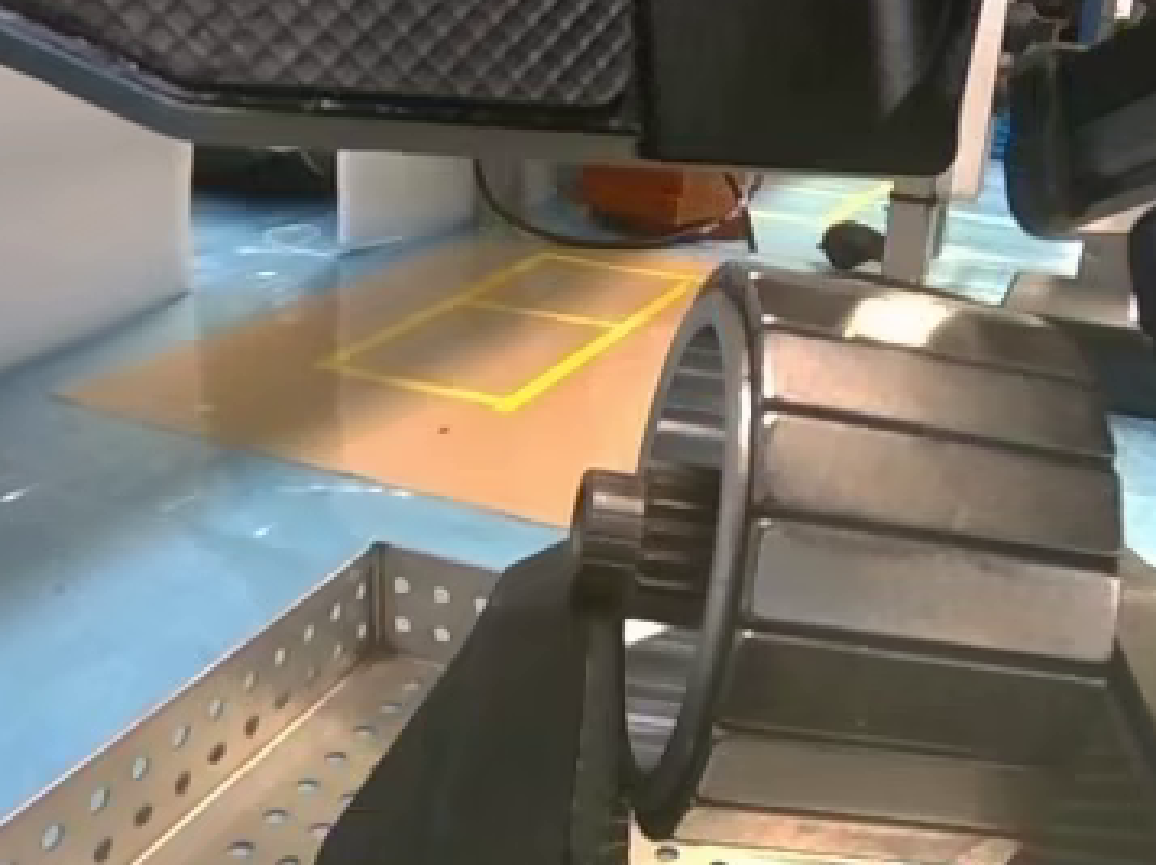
To fit around the metal roller, the fingers should spread 0.035 m.
